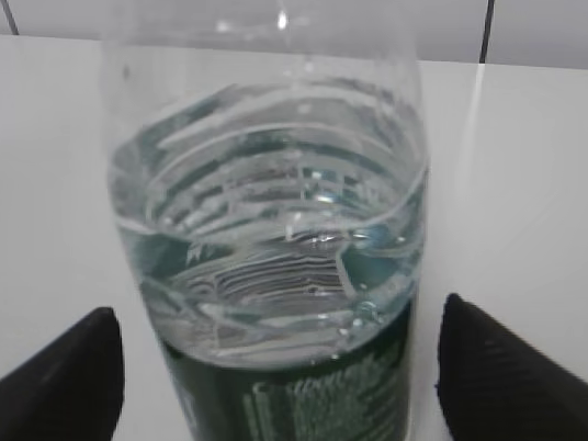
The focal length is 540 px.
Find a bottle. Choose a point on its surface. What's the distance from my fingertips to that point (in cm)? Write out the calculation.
Where the fingertips would meet: at (280, 334), depth ≈ 12.1 cm
Bottle: at (223, 145), depth ≈ 30.3 cm
Forward = object depth - fingertip depth = 30.3 - 12.1 = 18.2 cm
Right of the fingertips ≈ -3.4 cm
Down from the fingertips ≈ -6.8 cm
Straight-line distance = sqrt(forward^2 + right^2 + down^2) = sqrt(18.2^2 + (-3.4)^2 + (-6.8)^2) = 19.7 cm
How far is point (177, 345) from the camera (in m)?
0.100
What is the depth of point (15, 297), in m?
0.228
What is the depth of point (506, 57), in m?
0.371
